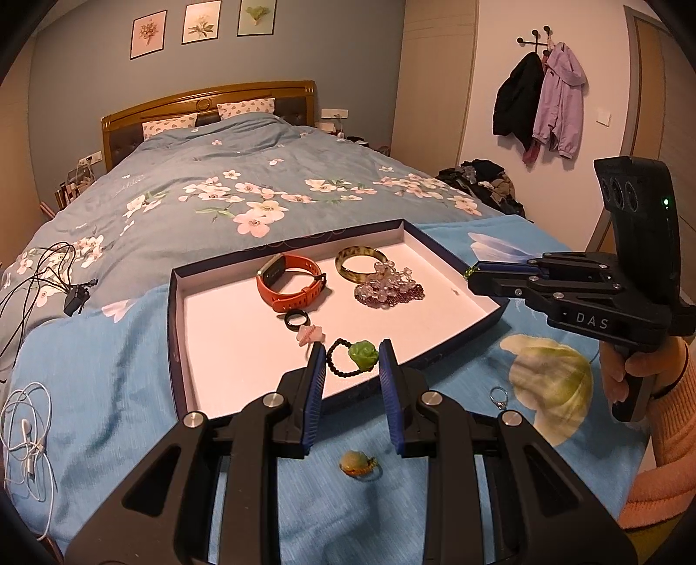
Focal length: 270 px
Depth reading at the point at (408, 341) (cm)? Use a full sentence.
As far as I can tell, the point at (408, 341) is 23.1 centimetres from the camera.
Give me the range from the camera to the point at (420, 437). [cm] Use a full sentence.
From the lens, the point at (420, 437) is about 6.6 centimetres away.
Which sits in front relative to the camera, the point at (316, 244) or the point at (379, 66)? Use a full sentence.
Of the point at (379, 66) and the point at (316, 244), the one nearer the lens is the point at (316, 244).
Which is closer: the point at (275, 450), the point at (538, 367)? Use a full sentence.
Between the point at (275, 450) and the point at (538, 367), the one closer to the camera is the point at (275, 450).
